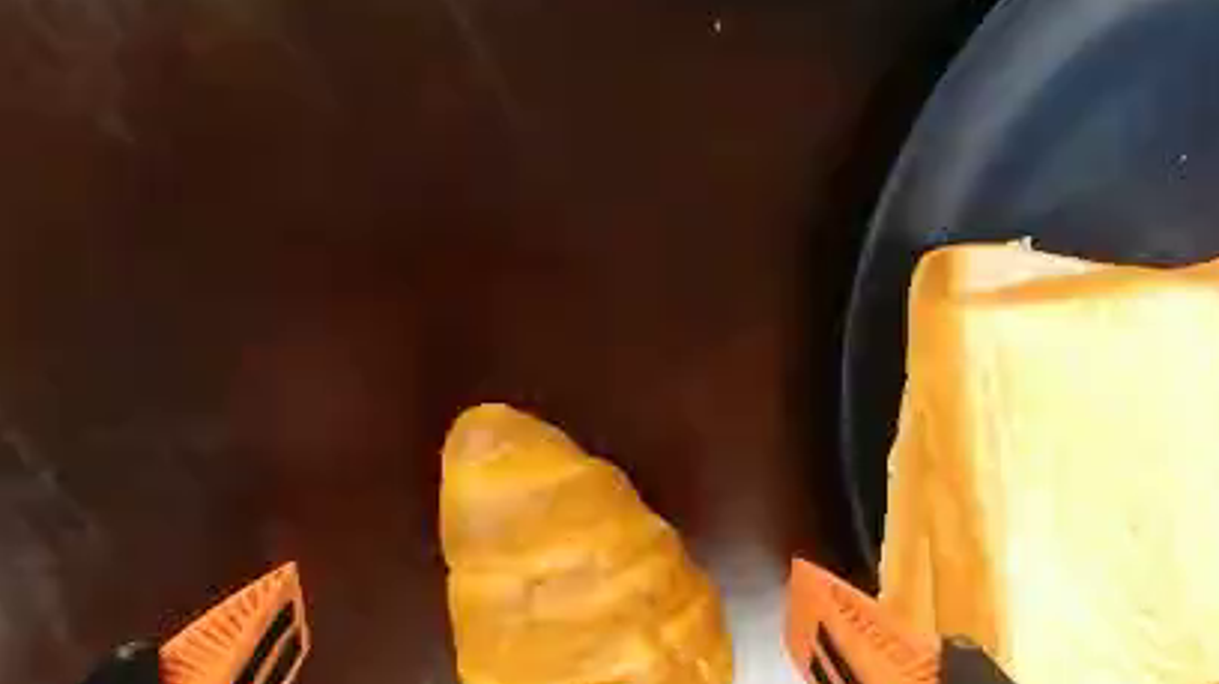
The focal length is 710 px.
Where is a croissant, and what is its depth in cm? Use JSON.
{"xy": [587, 652], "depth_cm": 15.8}
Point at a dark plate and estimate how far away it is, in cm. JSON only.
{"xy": [993, 123], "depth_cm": 17.7}
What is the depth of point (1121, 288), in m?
0.158
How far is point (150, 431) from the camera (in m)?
0.177
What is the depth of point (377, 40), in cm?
16.6
